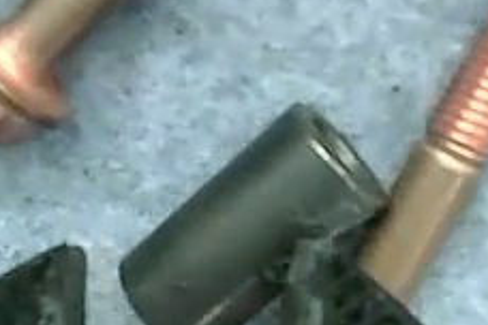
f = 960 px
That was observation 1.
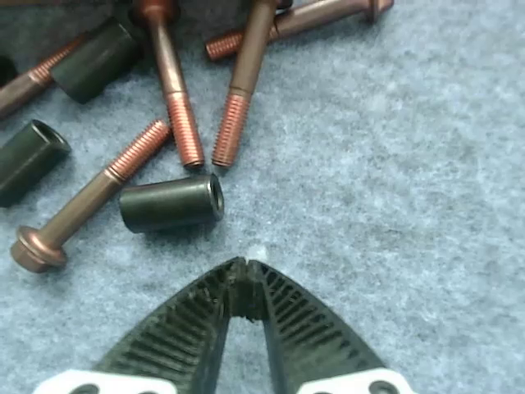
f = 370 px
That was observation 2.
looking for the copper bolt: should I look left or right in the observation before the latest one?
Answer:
right
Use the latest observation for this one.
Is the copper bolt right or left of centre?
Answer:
left
